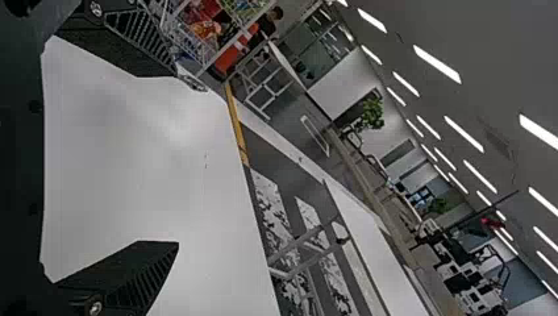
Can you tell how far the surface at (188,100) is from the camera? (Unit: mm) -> I'd estimate 803 millimetres.
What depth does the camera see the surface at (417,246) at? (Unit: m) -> The surface at (417,246) sits about 5.986 metres away.
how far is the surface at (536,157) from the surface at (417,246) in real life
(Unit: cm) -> Somewhere around 274.0 centimetres.
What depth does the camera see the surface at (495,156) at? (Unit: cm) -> It's about 568.9 centimetres away.
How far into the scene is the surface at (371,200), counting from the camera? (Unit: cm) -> Around 683.0 centimetres.
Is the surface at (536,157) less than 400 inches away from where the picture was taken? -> Yes.
